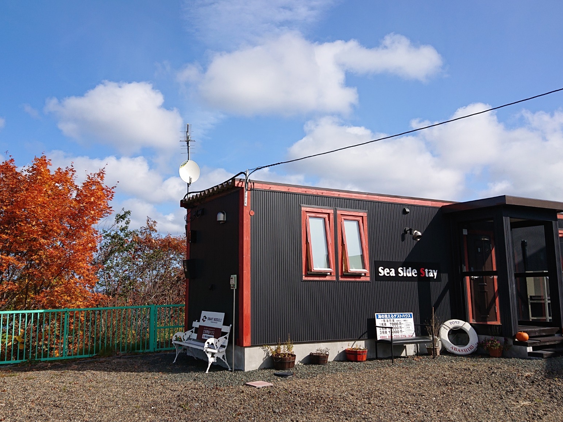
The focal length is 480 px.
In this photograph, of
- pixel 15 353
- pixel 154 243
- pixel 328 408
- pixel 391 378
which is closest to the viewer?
pixel 328 408

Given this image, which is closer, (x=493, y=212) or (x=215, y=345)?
(x=215, y=345)

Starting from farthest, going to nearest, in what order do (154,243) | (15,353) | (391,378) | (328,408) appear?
(154,243) → (15,353) → (391,378) → (328,408)

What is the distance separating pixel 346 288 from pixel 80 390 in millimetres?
5167

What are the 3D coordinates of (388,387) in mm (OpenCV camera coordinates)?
(1531, 2539, 6921)

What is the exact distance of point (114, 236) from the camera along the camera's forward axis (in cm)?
1455

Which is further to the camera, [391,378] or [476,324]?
[476,324]

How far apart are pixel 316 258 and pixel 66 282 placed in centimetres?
596

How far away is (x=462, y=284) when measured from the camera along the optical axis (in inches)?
440

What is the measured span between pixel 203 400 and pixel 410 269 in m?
5.93

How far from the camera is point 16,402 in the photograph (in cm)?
614

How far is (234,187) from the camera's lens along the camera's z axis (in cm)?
886

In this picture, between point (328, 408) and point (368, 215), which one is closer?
point (328, 408)

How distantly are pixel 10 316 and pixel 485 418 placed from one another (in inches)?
378

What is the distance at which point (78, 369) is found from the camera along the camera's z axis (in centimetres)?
860

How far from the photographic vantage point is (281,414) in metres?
5.56

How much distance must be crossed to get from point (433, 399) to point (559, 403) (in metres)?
1.52

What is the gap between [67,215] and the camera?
36.4 feet

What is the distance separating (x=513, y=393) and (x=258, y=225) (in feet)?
15.4

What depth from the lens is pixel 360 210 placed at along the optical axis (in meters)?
10.1

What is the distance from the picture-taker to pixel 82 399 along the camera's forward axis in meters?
6.32

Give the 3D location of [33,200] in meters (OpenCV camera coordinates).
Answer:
(-5.44, -0.23, 10.15)

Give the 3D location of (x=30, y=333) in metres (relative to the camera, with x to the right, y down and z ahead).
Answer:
(-4.97, 2.44, 9.18)
